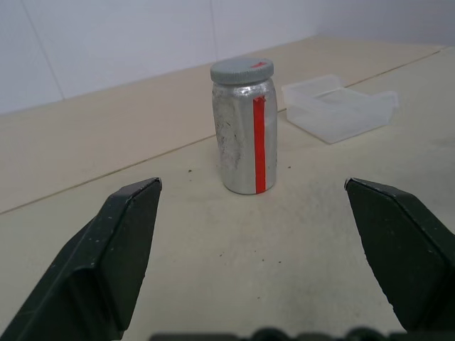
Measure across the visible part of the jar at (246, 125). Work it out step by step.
True span ≈ 5.1 cm
Edge pixels: (215, 128), (276, 123)
Span in pixels = sqrt((276 - 215)^2 + (128 - 123)^2) = 61 px
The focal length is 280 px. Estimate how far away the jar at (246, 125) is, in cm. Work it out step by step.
Distance = focal length * true span / span in pixels = 280 * 5.1 / 61 = 23.4 cm
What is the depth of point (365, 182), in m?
0.094
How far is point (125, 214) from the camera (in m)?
0.071
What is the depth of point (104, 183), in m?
0.297
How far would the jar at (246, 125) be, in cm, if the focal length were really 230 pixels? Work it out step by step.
Distance = focal length * true span / span in pixels = 230 * 5.1 / 61 = 19.2 cm
